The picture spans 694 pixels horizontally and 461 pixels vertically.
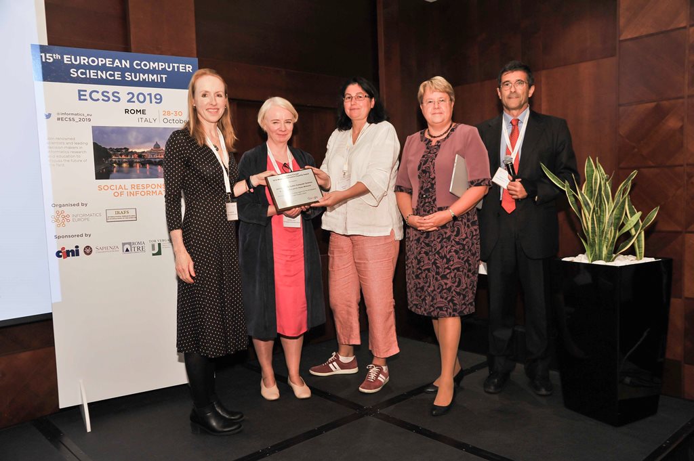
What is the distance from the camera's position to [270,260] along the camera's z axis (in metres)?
2.99

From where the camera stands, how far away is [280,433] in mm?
2689

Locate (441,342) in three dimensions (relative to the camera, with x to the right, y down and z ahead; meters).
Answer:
(0.51, 0.61, 2.90)

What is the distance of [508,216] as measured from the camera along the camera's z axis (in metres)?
3.06

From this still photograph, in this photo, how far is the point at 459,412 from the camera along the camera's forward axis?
2.90m

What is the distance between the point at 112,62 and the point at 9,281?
134 centimetres

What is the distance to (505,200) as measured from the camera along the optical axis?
10.0 feet

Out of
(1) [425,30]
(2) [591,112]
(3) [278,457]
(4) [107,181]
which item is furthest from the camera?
(1) [425,30]

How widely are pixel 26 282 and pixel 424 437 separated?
7.61ft

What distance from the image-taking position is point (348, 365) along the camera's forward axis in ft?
11.8

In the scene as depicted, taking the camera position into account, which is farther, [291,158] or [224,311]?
[291,158]

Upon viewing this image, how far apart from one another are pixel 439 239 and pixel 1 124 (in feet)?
7.94

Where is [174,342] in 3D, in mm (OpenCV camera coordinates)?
(-1042, 676, 3221)

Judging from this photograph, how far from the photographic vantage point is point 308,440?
2.62m

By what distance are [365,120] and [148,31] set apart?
1.43 m

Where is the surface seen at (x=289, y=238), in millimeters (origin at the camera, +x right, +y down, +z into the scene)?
(-329, 46, 3025)

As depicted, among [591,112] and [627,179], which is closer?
[627,179]

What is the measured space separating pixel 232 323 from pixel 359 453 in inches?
34.1

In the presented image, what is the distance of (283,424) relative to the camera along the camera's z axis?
280 centimetres

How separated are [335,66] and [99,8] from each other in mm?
1819

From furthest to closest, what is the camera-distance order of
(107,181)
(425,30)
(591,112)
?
(425,30) > (591,112) > (107,181)

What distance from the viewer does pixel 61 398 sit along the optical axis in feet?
9.43
